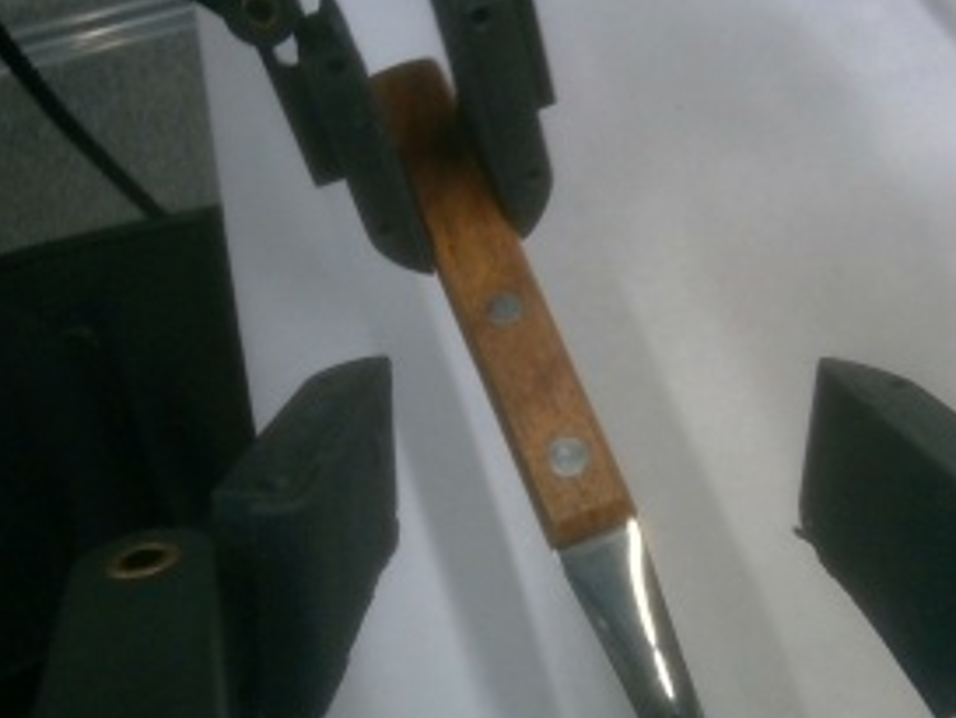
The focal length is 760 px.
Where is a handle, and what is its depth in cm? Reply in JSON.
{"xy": [551, 425], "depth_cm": 11.0}
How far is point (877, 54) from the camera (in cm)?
21.8
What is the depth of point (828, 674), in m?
0.146
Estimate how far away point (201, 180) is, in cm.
97.5
